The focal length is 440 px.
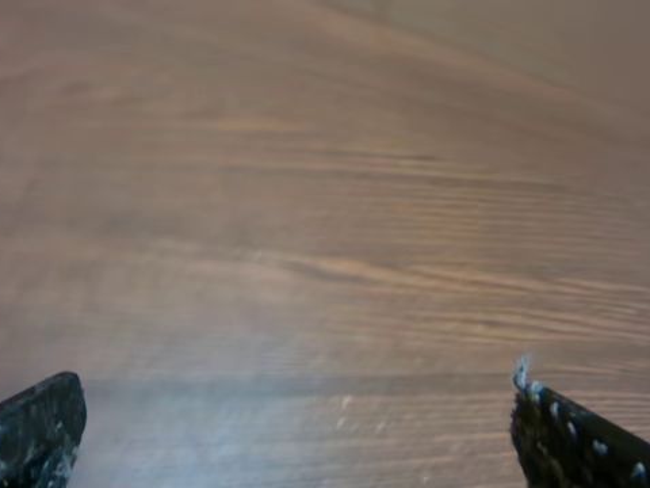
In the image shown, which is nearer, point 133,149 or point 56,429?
point 56,429

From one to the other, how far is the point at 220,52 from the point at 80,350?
0.270 metres

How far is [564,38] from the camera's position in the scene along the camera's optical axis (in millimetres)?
626

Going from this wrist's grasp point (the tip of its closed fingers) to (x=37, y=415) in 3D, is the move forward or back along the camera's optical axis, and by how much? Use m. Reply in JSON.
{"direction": "back", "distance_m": 0.019}

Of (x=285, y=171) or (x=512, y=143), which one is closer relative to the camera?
(x=285, y=171)

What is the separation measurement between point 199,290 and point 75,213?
0.073 metres

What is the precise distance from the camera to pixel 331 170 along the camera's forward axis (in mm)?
316

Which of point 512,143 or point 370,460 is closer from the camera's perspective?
point 370,460

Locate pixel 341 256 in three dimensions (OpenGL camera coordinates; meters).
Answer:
(0.010, -0.008, -0.267)

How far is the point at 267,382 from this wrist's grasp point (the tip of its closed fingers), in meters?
0.110

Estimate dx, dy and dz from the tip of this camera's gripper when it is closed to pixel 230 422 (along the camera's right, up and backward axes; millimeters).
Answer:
(-34, -41, -87)

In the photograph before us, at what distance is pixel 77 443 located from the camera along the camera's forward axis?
0.298 ft

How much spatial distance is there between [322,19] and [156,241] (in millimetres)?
366

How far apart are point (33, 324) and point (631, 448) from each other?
0.643 ft

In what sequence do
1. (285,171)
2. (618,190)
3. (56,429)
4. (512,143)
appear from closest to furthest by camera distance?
(56,429), (285,171), (512,143), (618,190)

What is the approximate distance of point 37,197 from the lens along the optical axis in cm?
20.9

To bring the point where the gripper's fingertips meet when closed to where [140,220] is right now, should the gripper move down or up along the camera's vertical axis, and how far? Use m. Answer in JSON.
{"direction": "up", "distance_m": 0.046}

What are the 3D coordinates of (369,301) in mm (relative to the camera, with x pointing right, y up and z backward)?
(25, -33, -254)

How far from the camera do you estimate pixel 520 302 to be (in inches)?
12.16

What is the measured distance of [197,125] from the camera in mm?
289

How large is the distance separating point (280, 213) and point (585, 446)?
0.701ft

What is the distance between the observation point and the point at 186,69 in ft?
1.058

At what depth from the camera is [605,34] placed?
0.636 meters

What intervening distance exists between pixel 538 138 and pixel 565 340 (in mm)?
286

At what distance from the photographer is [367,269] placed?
269 millimetres

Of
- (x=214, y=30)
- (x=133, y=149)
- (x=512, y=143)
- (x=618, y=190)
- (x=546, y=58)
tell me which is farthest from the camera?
(x=546, y=58)

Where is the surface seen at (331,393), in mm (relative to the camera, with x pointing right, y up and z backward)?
(3, -71, -209)
